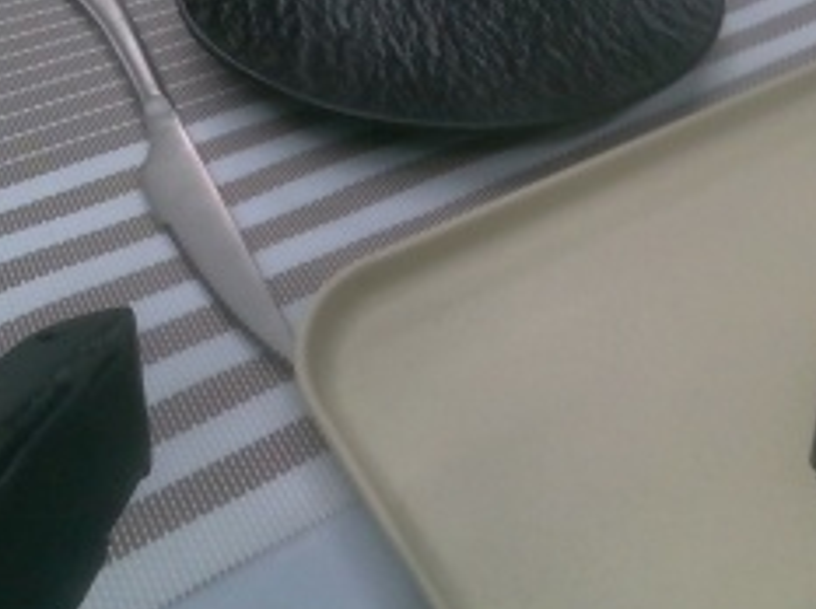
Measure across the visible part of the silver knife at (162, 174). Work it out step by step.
Physical size ~ 2.0 cm
Opposite edges: (142, 185), (198, 155)
Apparent size = sqrt((198 - 142)**2 + (185 - 155)**2) = 64 px
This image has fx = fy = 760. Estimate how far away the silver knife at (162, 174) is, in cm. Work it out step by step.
Depth = focal length * physical size / apparent size = 760 * 2.0 / 64 = 23.8 cm
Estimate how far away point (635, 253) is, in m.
0.226
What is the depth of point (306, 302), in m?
0.214
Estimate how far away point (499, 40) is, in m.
0.286
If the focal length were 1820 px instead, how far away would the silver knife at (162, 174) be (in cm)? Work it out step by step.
Depth = focal length * physical size / apparent size = 1820 * 2.0 / 64 = 56.9 cm
